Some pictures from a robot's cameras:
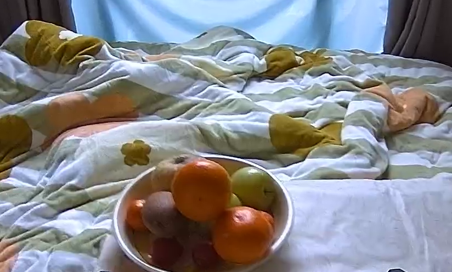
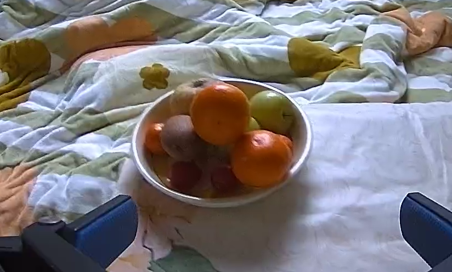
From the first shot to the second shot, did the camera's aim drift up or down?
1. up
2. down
2. down

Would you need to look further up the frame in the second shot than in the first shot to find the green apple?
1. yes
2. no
1. yes

